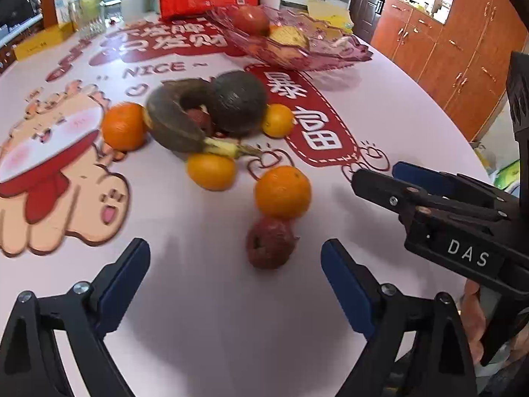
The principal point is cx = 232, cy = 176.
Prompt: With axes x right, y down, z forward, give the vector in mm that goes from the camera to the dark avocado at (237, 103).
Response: 4, -61, 175

